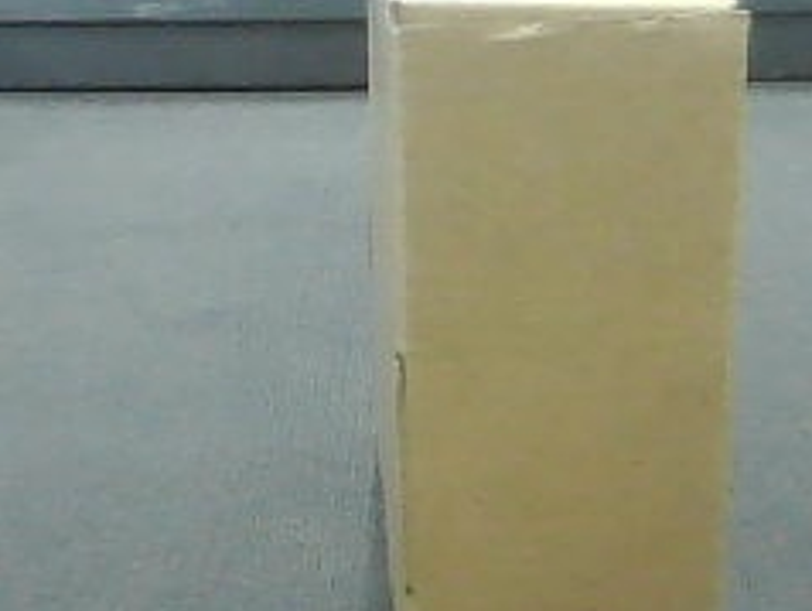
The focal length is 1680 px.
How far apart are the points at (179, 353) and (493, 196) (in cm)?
37.0
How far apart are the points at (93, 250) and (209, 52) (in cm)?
33.4
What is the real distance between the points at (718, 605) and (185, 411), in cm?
31.0
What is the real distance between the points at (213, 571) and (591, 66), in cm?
22.0
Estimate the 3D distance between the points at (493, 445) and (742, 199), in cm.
5.5
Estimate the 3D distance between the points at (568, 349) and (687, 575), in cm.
4.5
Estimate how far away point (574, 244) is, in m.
0.263
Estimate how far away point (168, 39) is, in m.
1.036
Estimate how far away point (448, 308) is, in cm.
26.8
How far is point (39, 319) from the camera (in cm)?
66.0
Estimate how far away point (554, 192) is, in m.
0.260
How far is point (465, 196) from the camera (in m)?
0.261
